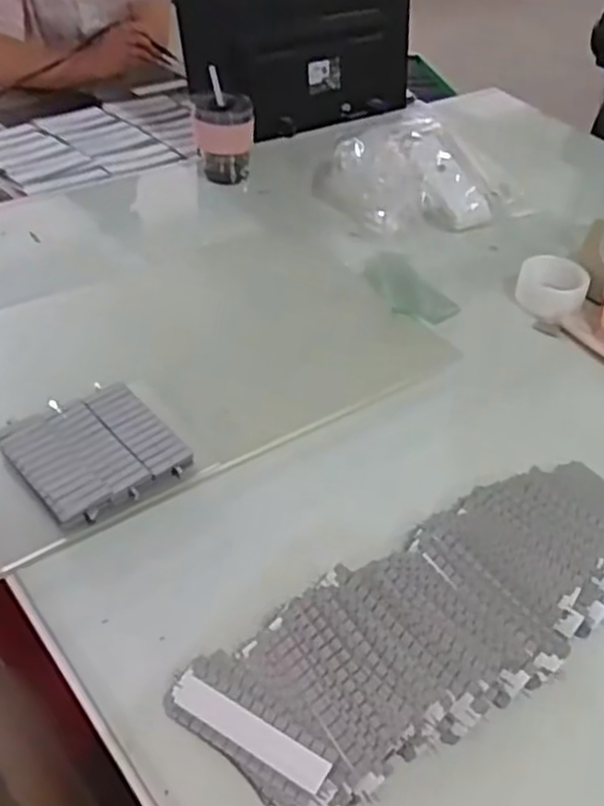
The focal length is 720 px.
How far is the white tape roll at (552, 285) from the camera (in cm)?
91.9
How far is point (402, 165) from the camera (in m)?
1.004
